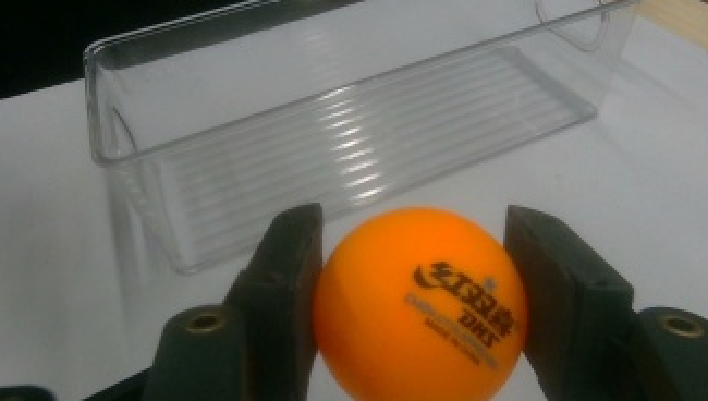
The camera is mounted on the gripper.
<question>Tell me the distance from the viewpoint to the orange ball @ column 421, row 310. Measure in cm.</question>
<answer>6.6 cm.</answer>
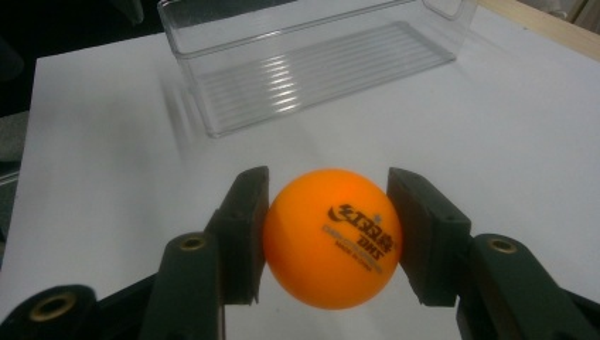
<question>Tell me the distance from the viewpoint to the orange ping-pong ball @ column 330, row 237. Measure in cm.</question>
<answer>6.5 cm.</answer>
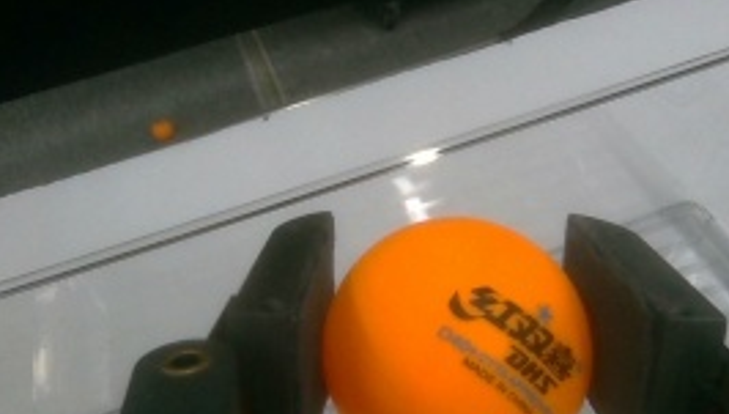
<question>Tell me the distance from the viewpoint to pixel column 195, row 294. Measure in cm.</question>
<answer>21.6 cm.</answer>
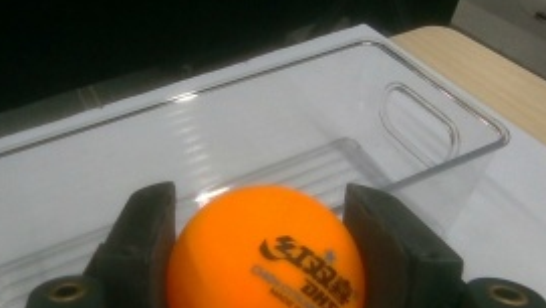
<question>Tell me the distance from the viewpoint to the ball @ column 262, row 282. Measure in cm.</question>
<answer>6.6 cm.</answer>
